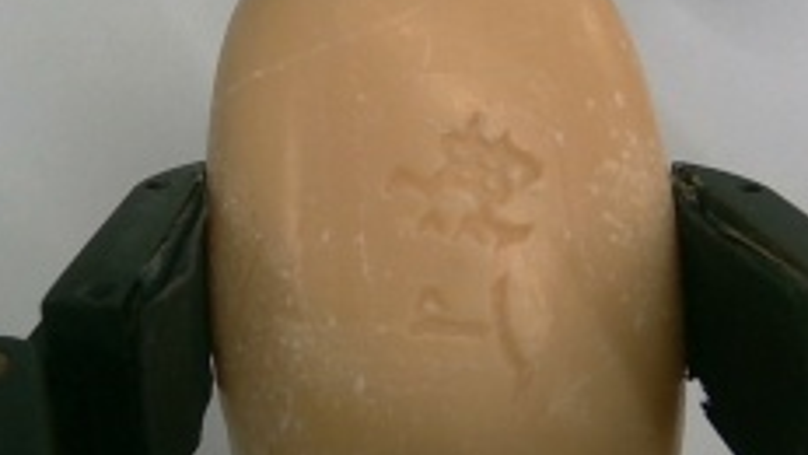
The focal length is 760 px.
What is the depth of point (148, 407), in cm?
7.0
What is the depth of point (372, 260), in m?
0.08
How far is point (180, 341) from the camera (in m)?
0.08
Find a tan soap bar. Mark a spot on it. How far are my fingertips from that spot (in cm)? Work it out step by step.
Where the fingertips would meet: pixel (440, 218), depth ≈ 11.2 cm
Tan soap bar: pixel (445, 306), depth ≈ 7.6 cm
Forward = object depth - fingertip depth = 7.6 - 11.2 = -3.6 cm
Right of the fingertips ≈ -0.2 cm
Down from the fingertips ≈ 0.7 cm
Total distance = sqrt(forward^2 + right^2 + down^2) = sqrt((-3.6)^2 + (-0.2)^2 + 0.7^2) = 3.7 cm
